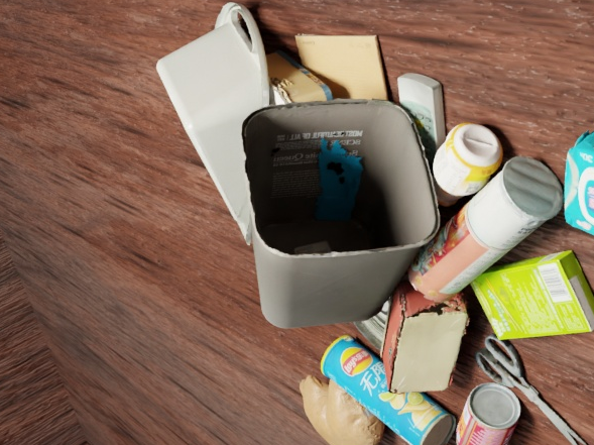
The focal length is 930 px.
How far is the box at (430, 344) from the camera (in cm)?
114.4
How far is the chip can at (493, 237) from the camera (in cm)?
99.2
